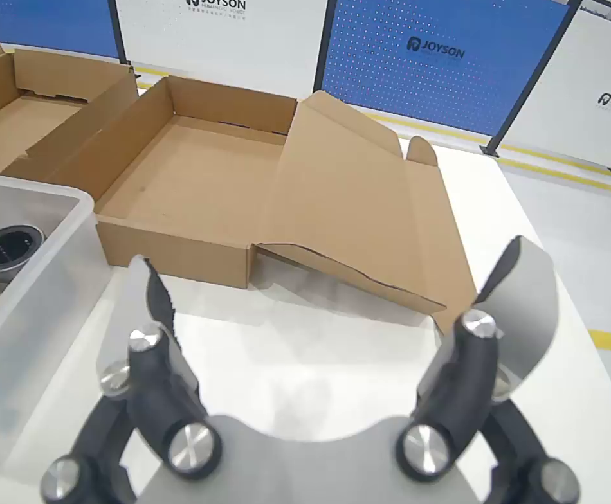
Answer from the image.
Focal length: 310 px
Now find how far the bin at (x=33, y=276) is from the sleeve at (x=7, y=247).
77 millimetres

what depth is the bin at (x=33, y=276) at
197 millimetres

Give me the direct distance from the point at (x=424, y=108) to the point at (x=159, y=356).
2627 millimetres

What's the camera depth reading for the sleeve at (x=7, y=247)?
239 millimetres

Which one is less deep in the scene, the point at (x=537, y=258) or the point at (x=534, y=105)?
The point at (x=537, y=258)

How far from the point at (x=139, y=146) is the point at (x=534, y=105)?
2688 millimetres

